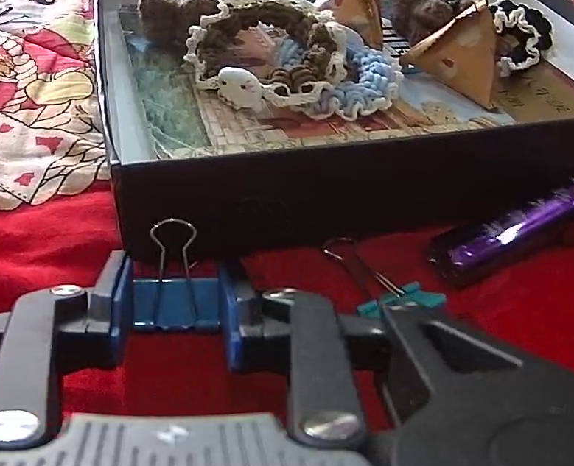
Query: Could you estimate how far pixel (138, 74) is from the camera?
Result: 24 cm
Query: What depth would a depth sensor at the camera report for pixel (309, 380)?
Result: 8 cm
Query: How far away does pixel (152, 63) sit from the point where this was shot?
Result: 25 cm
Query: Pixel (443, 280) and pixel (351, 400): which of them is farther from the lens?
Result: pixel (443, 280)
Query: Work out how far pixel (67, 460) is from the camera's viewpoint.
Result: 5 cm
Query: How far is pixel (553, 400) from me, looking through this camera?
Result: 7 cm
